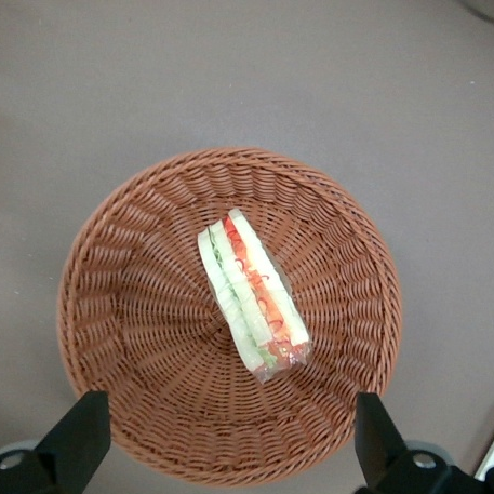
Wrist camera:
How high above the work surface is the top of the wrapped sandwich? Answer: 131 mm
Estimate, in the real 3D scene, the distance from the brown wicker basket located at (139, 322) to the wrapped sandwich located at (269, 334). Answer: 164 mm
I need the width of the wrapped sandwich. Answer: 48 mm
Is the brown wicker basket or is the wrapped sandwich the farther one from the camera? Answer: The brown wicker basket
